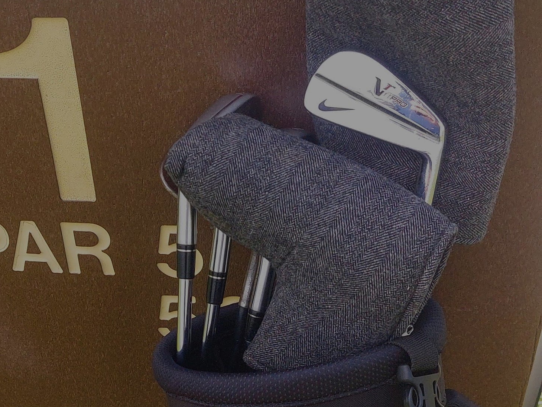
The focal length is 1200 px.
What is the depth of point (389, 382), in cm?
86.2
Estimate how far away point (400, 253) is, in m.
0.82
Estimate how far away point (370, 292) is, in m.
0.84
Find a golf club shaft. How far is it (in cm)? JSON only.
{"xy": [185, 275], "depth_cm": 95.5}
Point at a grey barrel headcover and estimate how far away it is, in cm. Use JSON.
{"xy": [420, 12], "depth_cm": 84.6}
